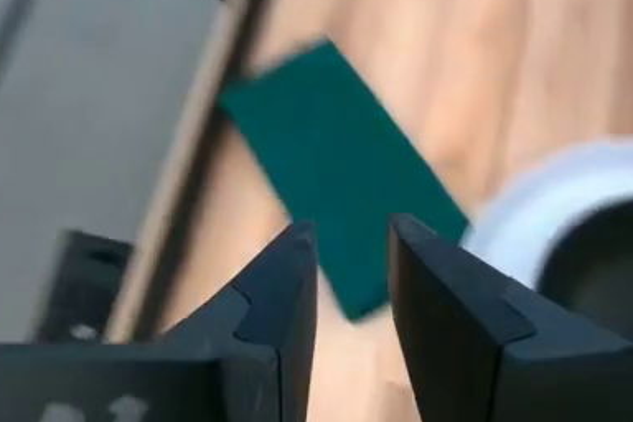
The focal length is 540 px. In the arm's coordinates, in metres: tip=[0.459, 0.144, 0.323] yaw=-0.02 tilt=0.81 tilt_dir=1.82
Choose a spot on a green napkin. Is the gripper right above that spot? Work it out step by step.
Green napkin: at (333, 165)
Where the gripper would land: (431, 344)
Offset right in the image ≈ -0.065 m
Offset up in the image ≈ 0.142 m
Image right, in the arm's axes = (cos(yaw), sin(yaw)) = (cos(-0.02), sin(-0.02)) = (1.000, -0.020)
Image up, in the arm's axes = (-sin(yaw), cos(yaw)) = (0.020, 1.000)
Move = offset right × image right + offset up × image up = -0.065 × (1.000, -0.020) + 0.142 × (0.020, 1.000) = (-0.062, 0.143) m
Target = tip + move = (0.459, 0.144) + (-0.062, 0.143) = (0.397, 0.287) m
Length of the move = √((-0.062)² + 0.143²) = 0.156 m
Lined up (within 0.02 m)? 0.156 ≥ 0.02, so no
